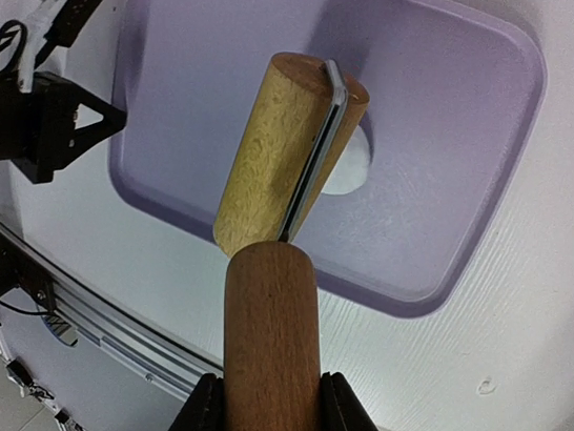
Which one is deeper in the image, the point at (80,276) or the point at (509,241)?
The point at (80,276)
what depth is the point at (61,319) at
Answer in cm.
45.4 centimeters
Could you check which is nearer to the camera, the point at (462,370) or the point at (517,288)?
The point at (517,288)
Which is nearest the camera out of the point at (75,75) and the point at (55,126)?
The point at (55,126)
